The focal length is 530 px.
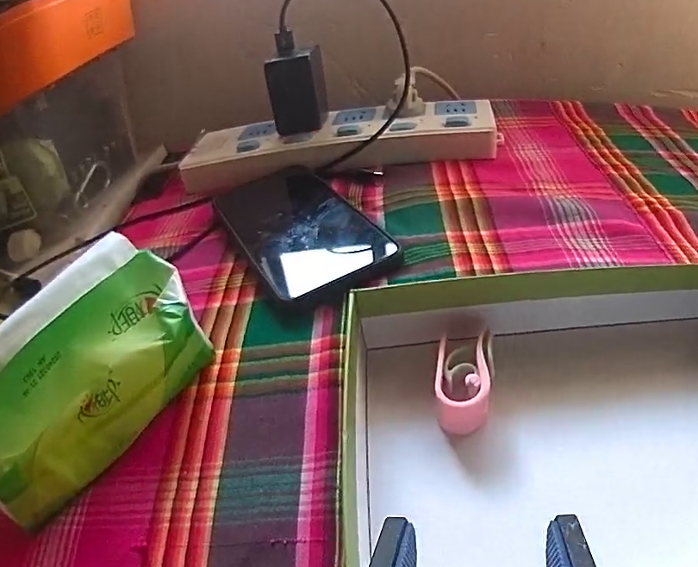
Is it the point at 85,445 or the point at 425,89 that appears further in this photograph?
the point at 425,89

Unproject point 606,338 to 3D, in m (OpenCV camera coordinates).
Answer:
(0.117, 0.023, 0.222)

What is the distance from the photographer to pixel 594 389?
0.201m

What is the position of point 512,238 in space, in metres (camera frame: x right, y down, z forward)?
(0.093, -0.028, 0.298)

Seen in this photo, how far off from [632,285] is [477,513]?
125 millimetres

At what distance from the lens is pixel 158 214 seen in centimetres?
41.8

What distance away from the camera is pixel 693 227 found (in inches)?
11.32

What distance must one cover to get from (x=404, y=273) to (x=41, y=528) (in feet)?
0.746

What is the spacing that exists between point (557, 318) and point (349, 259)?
11.7 centimetres

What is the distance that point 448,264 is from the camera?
282 millimetres

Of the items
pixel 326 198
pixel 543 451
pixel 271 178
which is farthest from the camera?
pixel 271 178

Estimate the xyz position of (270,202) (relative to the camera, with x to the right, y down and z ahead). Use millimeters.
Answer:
(-55, -57, 363)

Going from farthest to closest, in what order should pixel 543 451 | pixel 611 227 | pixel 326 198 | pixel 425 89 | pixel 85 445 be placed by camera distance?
pixel 425 89 > pixel 326 198 > pixel 611 227 > pixel 85 445 > pixel 543 451

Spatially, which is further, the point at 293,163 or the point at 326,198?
the point at 293,163

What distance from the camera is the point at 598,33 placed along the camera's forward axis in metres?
0.469

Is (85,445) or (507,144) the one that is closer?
(85,445)

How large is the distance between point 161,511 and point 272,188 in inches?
9.45

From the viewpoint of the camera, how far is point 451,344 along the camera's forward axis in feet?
0.712

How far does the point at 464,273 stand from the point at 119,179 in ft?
1.302

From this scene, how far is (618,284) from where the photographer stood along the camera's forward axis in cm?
21.5

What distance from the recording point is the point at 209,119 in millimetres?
552

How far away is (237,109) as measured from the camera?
0.547 m

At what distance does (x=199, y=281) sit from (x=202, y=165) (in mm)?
138
